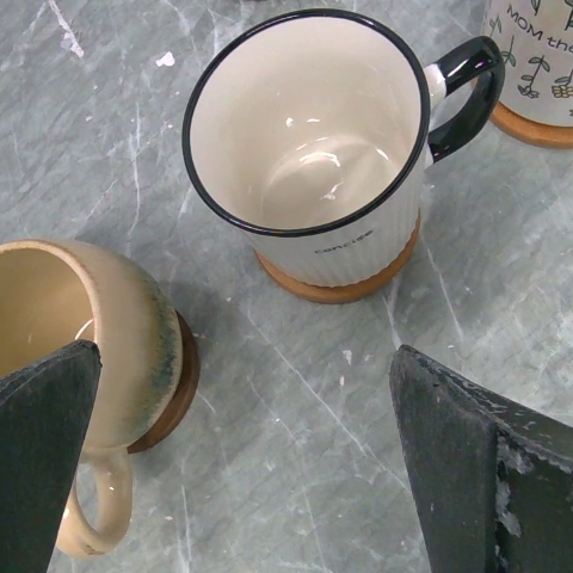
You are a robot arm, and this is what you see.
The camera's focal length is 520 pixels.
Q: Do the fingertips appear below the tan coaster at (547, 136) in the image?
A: Yes.
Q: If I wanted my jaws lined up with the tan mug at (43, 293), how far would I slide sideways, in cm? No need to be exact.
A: My estimate is 10 centimetres left.
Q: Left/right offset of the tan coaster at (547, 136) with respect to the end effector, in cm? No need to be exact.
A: Close to 15 centimetres right.
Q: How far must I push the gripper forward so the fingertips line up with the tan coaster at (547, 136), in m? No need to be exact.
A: That'd be 0.14 metres.
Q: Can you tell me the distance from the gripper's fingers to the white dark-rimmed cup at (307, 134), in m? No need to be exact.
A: The white dark-rimmed cup at (307, 134) is 0.13 metres away.
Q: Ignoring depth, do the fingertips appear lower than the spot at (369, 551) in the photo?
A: No.
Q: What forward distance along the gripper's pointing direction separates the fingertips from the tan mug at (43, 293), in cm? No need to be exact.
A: 8 centimetres forward.
